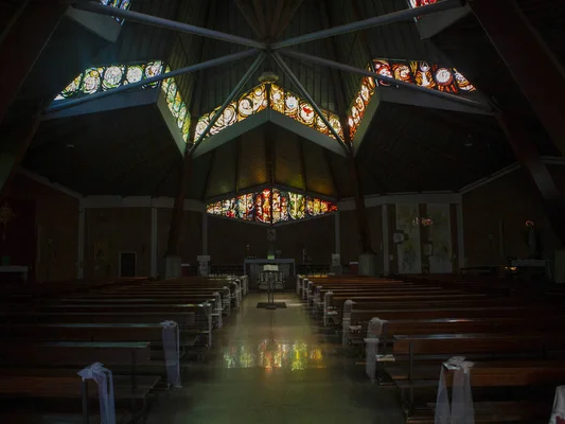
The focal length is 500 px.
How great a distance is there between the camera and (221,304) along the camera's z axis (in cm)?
870

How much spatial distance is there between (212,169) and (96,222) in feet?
18.7

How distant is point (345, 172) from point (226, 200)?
6514 millimetres

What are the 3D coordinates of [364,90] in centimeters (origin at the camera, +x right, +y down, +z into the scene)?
(282, -420, 1729)

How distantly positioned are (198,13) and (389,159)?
9212 mm

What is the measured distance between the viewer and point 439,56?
38.7ft

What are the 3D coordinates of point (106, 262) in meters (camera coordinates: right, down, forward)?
(-7.74, 2.22, 21.66)

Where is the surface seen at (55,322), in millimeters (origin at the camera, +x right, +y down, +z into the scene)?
(-2215, 1082, 4794)

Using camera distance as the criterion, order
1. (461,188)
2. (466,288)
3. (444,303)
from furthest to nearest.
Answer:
(461,188)
(466,288)
(444,303)

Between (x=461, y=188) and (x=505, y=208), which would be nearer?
(x=505, y=208)

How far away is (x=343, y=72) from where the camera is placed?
18.6m

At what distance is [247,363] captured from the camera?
5.50 m

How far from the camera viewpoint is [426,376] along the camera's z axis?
13.0 ft

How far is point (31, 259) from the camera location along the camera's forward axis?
57.0 feet

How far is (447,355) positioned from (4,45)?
7.03 metres

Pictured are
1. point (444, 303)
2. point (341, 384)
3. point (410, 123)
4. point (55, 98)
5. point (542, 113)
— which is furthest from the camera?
point (410, 123)

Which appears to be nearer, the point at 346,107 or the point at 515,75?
the point at 515,75

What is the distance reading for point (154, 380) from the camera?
158 inches

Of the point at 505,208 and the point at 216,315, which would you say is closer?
the point at 216,315

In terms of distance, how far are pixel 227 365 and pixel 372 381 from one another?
1662mm

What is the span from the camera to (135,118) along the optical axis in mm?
15894

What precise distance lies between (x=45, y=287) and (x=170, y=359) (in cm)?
665

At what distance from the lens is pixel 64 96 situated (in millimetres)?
13987
